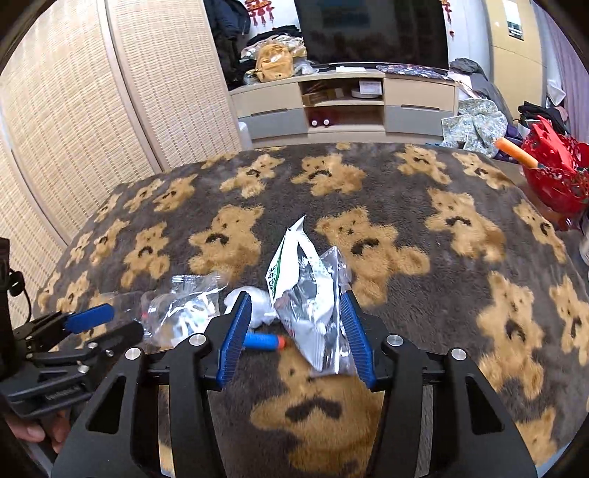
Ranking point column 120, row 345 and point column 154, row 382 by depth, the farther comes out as point column 120, row 345.
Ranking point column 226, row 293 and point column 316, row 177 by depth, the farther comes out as point column 316, row 177.
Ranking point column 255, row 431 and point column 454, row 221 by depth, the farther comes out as point column 454, row 221.
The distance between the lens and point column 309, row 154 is 39.7 cm.
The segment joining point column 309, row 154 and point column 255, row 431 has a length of 41.3 cm.
